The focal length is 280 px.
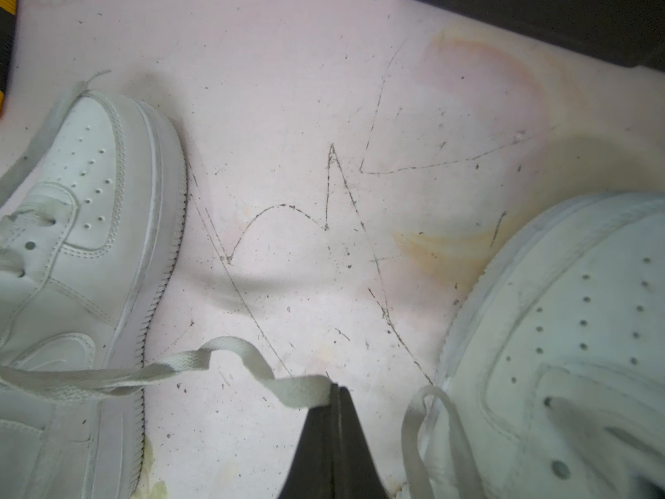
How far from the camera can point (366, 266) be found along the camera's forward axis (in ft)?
0.55

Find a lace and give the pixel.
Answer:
(191, 361)

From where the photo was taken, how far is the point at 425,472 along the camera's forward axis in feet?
0.35

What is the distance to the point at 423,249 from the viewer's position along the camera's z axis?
0.16m

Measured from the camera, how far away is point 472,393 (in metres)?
0.10

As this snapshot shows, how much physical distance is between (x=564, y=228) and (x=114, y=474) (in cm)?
28.5

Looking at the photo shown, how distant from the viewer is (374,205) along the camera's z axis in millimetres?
166

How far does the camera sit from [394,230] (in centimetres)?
16.3

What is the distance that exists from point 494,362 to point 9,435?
0.710 ft

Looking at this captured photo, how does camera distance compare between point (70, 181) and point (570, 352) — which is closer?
point (570, 352)

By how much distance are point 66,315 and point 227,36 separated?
0.633 feet

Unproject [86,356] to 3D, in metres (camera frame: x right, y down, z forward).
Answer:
(-0.140, 0.057, 0.156)

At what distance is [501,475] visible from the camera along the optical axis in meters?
0.09

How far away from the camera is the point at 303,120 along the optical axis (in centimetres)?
17.9

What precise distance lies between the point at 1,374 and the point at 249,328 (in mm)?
111

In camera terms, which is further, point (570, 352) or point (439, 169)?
point (439, 169)

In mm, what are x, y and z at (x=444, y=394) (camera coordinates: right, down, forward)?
(47, 56, 118)

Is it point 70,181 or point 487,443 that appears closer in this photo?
point 487,443
